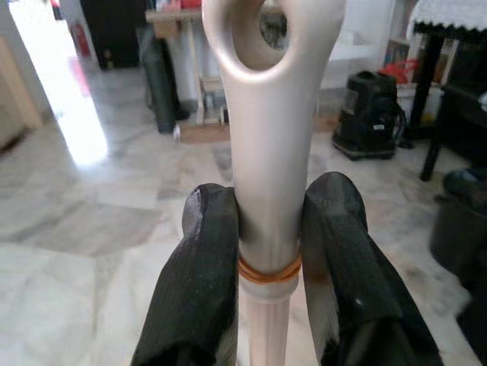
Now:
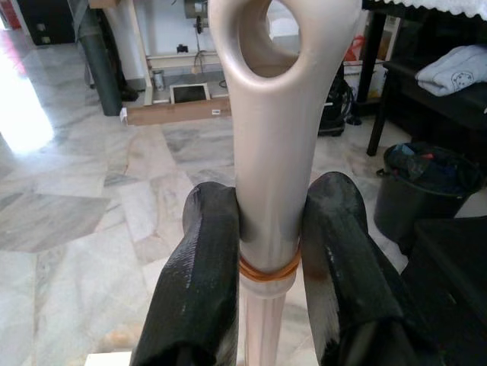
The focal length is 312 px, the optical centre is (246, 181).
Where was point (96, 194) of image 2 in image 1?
[149, 206]
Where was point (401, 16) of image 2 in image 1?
[459, 39]
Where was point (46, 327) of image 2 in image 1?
[103, 328]
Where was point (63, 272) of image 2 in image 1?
[119, 278]
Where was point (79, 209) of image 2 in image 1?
[134, 219]
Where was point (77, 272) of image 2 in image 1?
[132, 279]
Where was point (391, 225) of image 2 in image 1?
[449, 254]
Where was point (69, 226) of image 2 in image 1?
[125, 234]
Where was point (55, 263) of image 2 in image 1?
[112, 268]
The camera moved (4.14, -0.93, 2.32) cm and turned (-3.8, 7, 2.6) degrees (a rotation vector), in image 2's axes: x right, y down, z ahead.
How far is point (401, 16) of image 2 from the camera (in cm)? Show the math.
In image 1: (459, 39)
Lens distortion: small
With the camera's turn undone = (459, 39) rotated by (3.8, -7, -2.6) degrees = (406, 16)
Parallax in x = 406 − 401 = 5 px, too small to triangulate
Estimated depth ≈ 126.5 cm
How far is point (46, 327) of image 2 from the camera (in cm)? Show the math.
In image 1: (103, 328)
Lens distortion: small
With the camera's turn undone = (103, 328) rotated by (3.8, -7, -2.6) degrees = (66, 319)
Parallax in x = 66 − 46 = 20 px
Pixels from centre = 66 − 246 = -180 px
Depth = (focal length × move right − pixels from centre × move ahead) ÷ parallax = (312 × 4.14 − (-180) × 2.32) ÷ 20 = (1291.68 − (-417.6)) ÷ 20 = 1709.28 ÷ 20 = 85.5 cm
